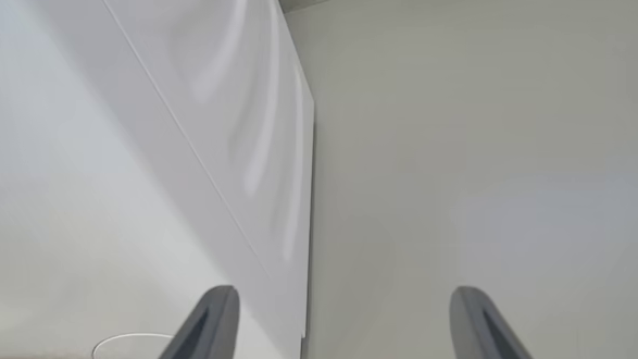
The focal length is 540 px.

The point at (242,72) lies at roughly 453 millimeters from the camera.
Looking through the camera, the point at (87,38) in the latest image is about 252 millimeters away.
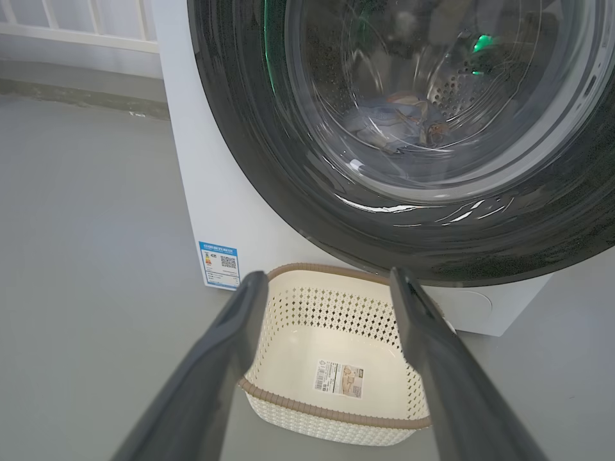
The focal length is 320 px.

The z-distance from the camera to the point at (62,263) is 633 millimeters.
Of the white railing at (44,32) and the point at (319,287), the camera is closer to the point at (319,287).
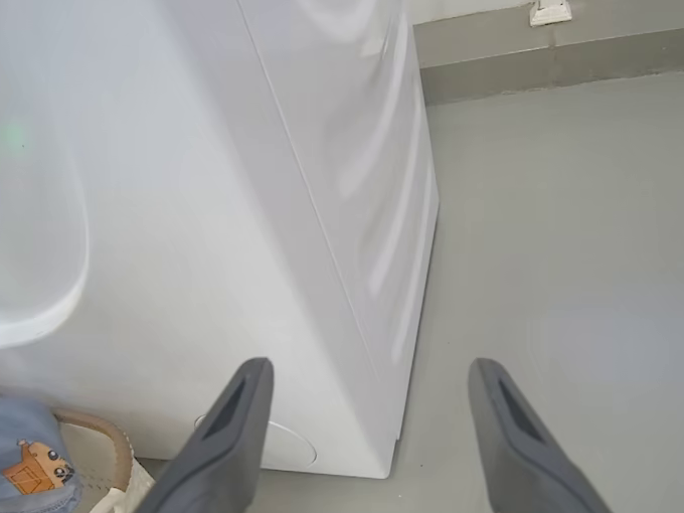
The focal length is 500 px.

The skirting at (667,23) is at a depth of 746 millimeters.
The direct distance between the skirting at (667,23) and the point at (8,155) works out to 876 millimeters.
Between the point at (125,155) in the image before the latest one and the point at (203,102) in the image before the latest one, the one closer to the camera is the point at (203,102) in the image before the latest one.
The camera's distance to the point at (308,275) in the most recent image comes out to 271 millimeters.
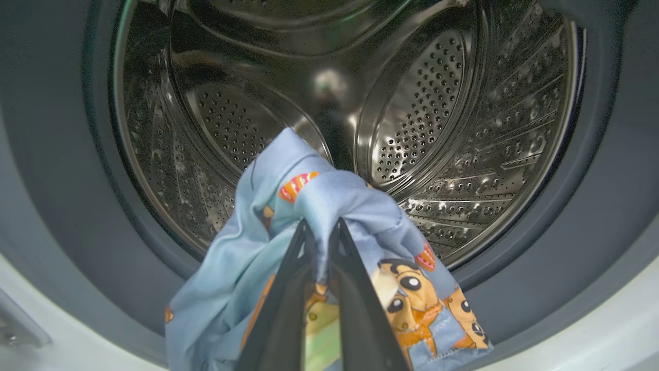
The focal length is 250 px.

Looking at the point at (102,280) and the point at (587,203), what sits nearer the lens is the point at (102,280).
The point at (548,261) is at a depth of 164 millimeters.
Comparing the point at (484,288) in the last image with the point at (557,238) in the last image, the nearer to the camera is the point at (557,238) in the last image.
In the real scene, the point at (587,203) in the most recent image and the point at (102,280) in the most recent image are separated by 277 millimeters, point to point.
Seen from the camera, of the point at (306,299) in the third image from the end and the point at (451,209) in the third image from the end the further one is the point at (306,299) in the third image from the end.
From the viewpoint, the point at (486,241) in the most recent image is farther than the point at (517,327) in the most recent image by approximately 59 millimeters.
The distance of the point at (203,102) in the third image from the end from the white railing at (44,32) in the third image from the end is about 1205 millimeters.
